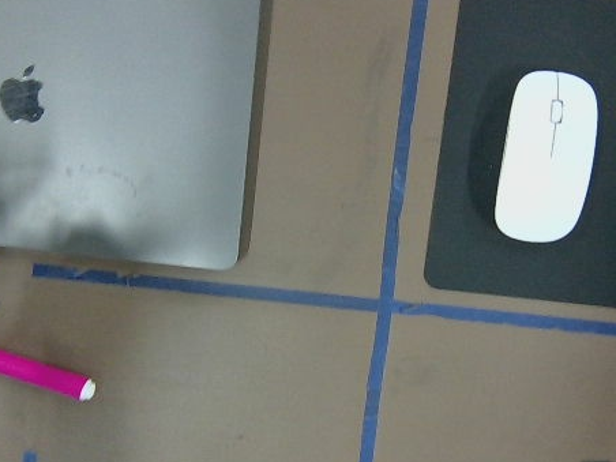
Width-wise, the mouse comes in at 5.9 centimeters.
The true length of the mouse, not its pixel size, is 11.2 centimeters.
